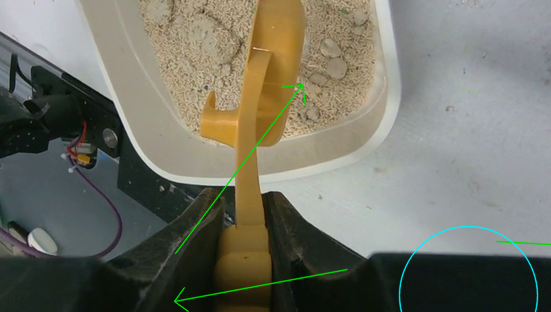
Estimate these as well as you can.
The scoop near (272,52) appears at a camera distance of 19.3 cm.
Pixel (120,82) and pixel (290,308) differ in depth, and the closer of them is pixel (290,308).
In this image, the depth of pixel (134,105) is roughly 36.8 cm.
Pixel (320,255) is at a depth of 7.7 cm.
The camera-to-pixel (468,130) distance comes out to 29.5 cm.
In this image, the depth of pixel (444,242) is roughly 33.8 cm.
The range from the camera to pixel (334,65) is 31.7 cm.
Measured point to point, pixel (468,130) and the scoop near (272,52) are 19.0 cm apart.
